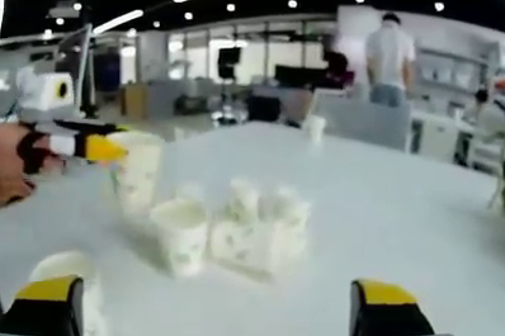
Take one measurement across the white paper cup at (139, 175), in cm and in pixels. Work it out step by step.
Physical size ≈ 10.3 cm
Edges: (135, 131), (143, 210)
Size in pixels = sqrt((143 - 135)^2 + (210 - 131)^2) = 79 px
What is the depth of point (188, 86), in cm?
566.7
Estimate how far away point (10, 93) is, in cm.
454.5
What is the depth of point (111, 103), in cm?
575.6
